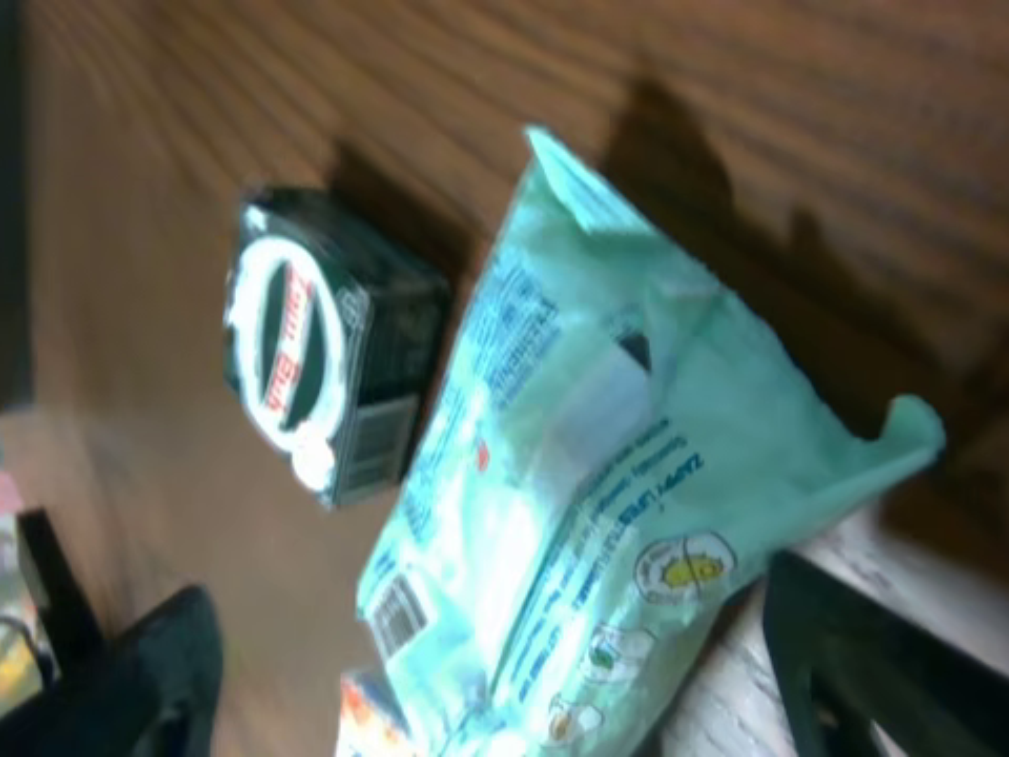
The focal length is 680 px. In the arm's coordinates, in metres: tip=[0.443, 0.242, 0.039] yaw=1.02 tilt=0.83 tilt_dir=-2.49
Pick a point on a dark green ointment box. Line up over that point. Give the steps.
Dark green ointment box: at (337, 301)
Spot straight below the gripper: (538, 590)
Error right in the image ≈ -0.070 m
Error up in the image ≈ 0.041 m
Image right, in the arm's axes = (cos(yaw), sin(yaw)) = (cos(1.02), sin(1.02)) = (0.523, 0.852)
Image up, in the arm's axes = (-sin(yaw), cos(yaw)) = (-0.852, 0.523)
Move = error right * image right + error up * image up = -0.070 * (0.523, 0.852) + 0.041 * (-0.852, 0.523) = (-0.072, -0.038) m
Goal = tip + move = (0.443, 0.242) + (-0.072, -0.038) = (0.371, 0.204) m
Length of the move = sqrt((-0.072)^2 + (-0.038)^2) = 0.081 m
Lined up to begin with (within 0.02 m)? 0.081 >= 0.02, so no
